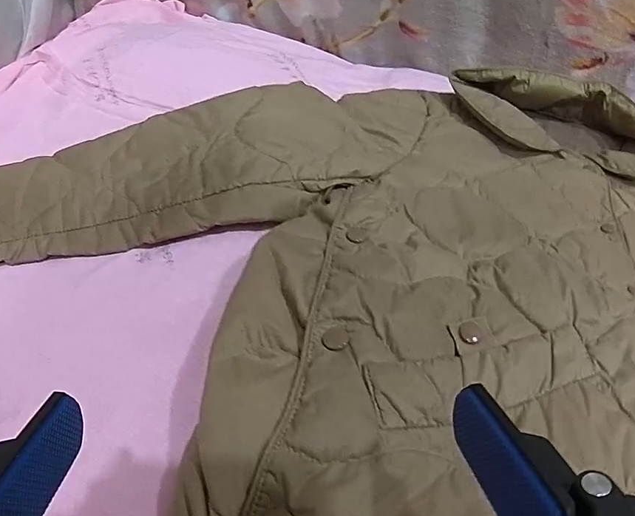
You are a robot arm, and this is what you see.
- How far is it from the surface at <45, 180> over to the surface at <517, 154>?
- about 430 mm
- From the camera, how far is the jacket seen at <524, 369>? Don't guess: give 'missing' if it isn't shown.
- about 218 mm
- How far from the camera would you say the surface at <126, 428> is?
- about 195 mm
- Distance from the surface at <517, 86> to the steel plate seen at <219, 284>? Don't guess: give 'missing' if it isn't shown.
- missing
